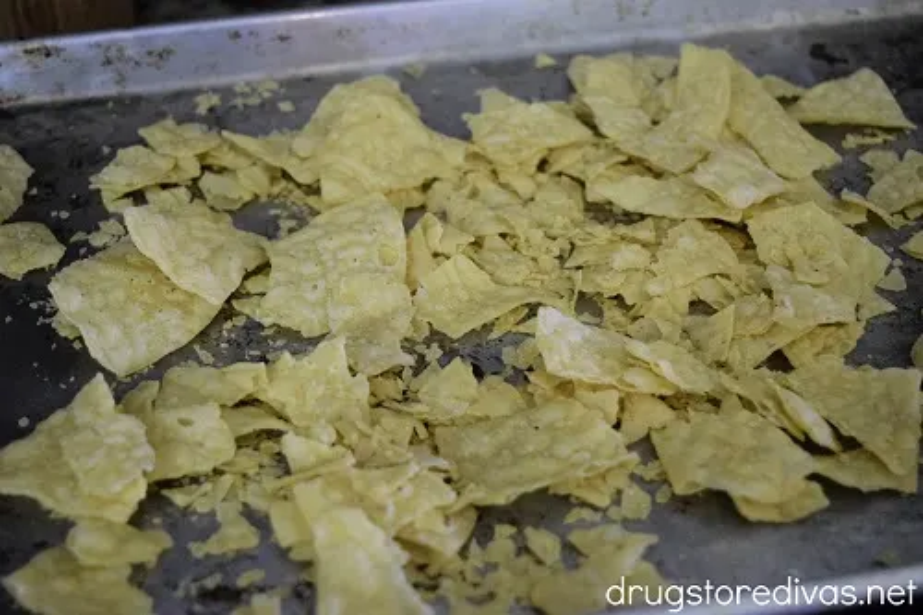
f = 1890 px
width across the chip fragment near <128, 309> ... 44 millimeters.
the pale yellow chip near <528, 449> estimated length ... 47 millimeters.
